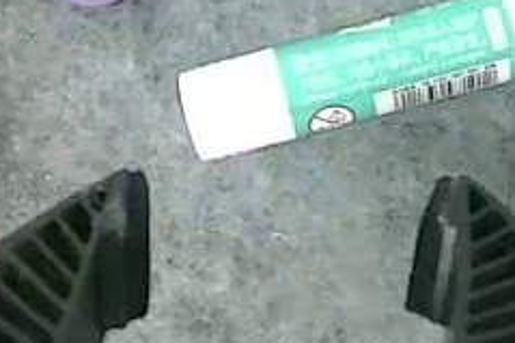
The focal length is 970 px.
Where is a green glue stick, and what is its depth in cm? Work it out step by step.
Position in the image: (384, 67)
Endpoints: (369, 22), (392, 110)
Size in the image = √((392 - 369)² + (110 - 22)²) = 91 px
Physical size ≈ 1.9 cm
Distance = focal length × physical size / size in the image = 970 × 1.9 / 91 = 20.3 cm
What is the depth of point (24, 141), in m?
0.224
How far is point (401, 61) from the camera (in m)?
0.200
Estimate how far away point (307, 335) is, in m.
0.203
